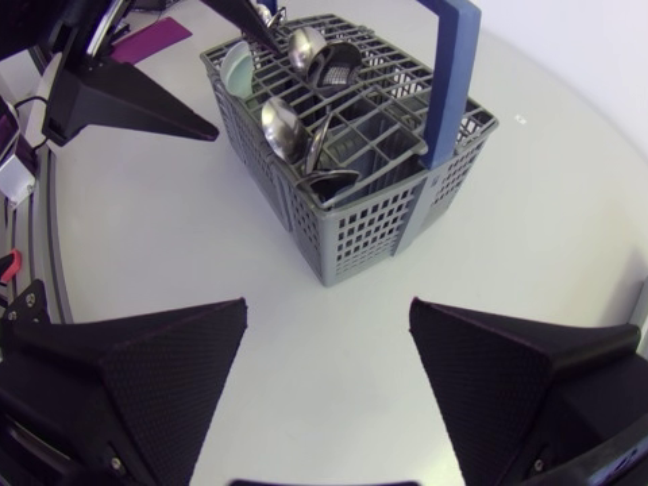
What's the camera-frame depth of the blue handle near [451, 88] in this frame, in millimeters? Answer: about 113 millimeters
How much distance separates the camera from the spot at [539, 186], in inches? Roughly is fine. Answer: about 12 inches
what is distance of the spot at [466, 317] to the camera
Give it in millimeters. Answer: about 72 millimeters
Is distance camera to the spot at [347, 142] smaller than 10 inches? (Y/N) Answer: Y
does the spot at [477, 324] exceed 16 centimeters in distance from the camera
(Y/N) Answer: N
